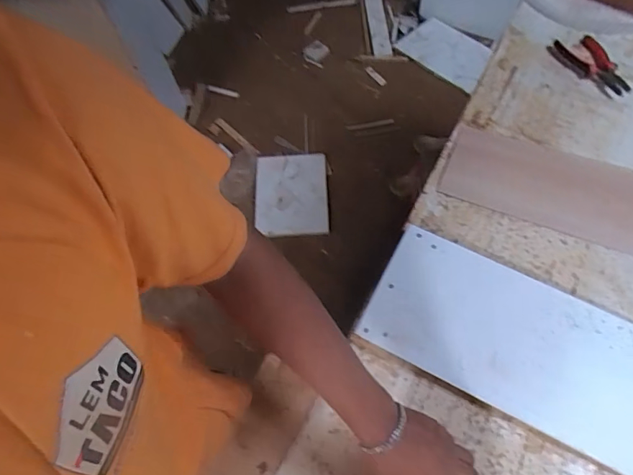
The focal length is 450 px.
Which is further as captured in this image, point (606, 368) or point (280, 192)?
point (280, 192)

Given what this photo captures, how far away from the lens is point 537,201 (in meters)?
0.73

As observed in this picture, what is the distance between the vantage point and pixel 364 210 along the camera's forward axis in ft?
5.49

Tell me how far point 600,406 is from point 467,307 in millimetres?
199

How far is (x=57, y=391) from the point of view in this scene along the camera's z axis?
0.23 metres

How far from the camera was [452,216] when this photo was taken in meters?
0.74

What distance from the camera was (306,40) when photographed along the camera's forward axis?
203.9 centimetres

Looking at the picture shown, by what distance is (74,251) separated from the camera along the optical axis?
8.66 inches

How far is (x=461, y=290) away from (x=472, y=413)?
0.17m

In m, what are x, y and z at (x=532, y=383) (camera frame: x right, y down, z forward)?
(0.282, 0.191, 0.594)

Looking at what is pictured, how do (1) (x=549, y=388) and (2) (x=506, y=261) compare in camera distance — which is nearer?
(1) (x=549, y=388)

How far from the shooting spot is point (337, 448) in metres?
0.58

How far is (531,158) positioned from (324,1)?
1806 mm

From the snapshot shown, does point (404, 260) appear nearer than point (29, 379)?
No

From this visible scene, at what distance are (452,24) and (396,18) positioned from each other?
255 millimetres

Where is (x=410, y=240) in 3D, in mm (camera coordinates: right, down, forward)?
(144, 5, 695)

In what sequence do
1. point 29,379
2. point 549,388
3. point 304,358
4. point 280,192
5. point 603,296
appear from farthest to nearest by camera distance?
point 280,192 > point 603,296 > point 549,388 > point 304,358 > point 29,379

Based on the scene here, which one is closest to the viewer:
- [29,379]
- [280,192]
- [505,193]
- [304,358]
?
[29,379]

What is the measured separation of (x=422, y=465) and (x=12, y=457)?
0.39m

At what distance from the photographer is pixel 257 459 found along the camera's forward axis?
0.58 metres

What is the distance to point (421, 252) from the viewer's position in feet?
2.25

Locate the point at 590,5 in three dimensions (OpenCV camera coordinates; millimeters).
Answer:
(555, -470, 922)

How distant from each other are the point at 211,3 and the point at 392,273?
7.064 ft
